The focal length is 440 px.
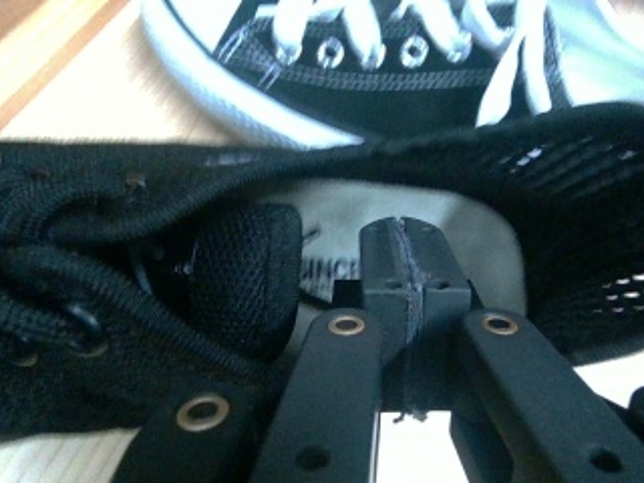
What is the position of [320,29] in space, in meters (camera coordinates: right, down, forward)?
(0.000, -0.081, 0.166)

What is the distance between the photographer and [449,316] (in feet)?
0.266

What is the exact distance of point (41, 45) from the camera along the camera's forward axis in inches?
8.04

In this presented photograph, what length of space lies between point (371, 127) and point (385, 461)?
0.128 m

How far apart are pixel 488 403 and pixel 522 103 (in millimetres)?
126

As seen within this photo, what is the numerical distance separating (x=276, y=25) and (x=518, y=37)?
0.288ft

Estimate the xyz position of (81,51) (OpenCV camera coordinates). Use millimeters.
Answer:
(-110, -87, 208)

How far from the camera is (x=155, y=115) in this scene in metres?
0.201

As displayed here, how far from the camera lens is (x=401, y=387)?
0.086m

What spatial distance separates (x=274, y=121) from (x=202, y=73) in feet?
0.109

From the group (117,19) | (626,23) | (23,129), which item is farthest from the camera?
(626,23)

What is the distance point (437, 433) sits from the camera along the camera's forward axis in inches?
6.56

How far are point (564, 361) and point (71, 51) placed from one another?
0.762 feet

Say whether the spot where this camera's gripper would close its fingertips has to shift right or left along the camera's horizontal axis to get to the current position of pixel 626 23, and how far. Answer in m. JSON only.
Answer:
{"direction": "right", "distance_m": 0.157}

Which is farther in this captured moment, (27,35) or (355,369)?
(27,35)

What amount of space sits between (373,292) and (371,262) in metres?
0.012

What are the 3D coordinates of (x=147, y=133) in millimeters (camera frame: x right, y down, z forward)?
(-76, -48, 199)

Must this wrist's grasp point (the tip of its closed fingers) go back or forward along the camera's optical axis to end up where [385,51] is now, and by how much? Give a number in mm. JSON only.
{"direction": "forward", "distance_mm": 51}

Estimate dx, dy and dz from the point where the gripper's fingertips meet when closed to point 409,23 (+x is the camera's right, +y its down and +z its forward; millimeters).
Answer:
(14, -88, 46)

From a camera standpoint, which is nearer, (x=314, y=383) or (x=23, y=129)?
(x=314, y=383)

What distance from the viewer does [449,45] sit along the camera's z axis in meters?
0.155

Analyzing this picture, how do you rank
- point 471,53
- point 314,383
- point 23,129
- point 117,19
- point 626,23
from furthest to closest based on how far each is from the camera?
point 626,23, point 117,19, point 23,129, point 471,53, point 314,383

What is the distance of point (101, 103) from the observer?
202mm

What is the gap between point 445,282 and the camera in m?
0.083

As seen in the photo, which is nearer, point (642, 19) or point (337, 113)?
point (337, 113)

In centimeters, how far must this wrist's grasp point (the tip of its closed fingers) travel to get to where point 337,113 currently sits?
8.5

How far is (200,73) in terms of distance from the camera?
0.174 meters
